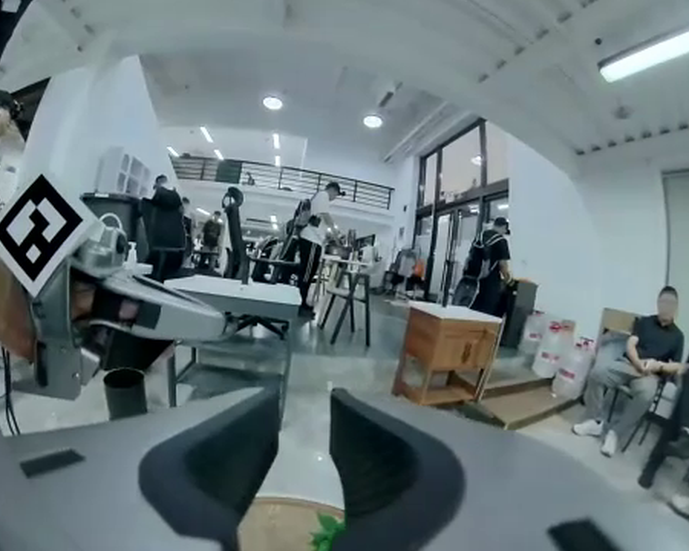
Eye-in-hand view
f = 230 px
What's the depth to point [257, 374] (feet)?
about 4.6 feet

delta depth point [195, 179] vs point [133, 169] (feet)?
about 12.6 feet

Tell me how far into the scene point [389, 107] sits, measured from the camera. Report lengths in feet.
about 19.0 feet

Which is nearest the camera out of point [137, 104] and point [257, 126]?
point [137, 104]

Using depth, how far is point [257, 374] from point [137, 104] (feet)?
about 13.8 feet

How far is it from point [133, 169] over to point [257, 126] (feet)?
about 17.6 feet

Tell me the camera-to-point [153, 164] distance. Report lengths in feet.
about 9.8 feet

